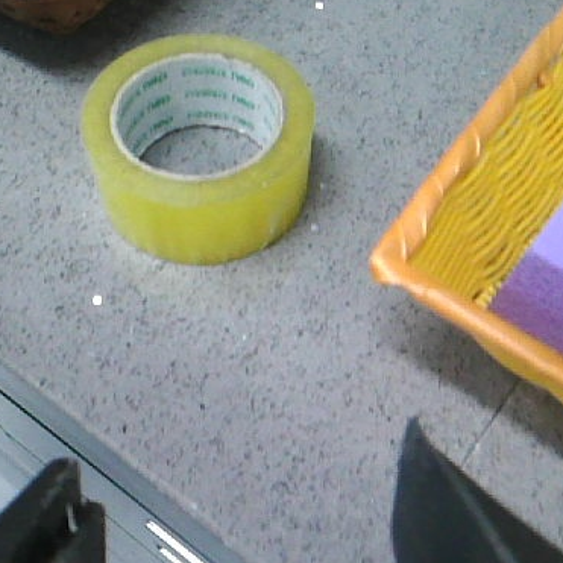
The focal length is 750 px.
Is the yellow tape roll neither left of the centre nor in the exact middle of the photo? no
Suppose the image is mirrored so that its left and right trade places. Is the yellow tape roll then on the left or right side? right
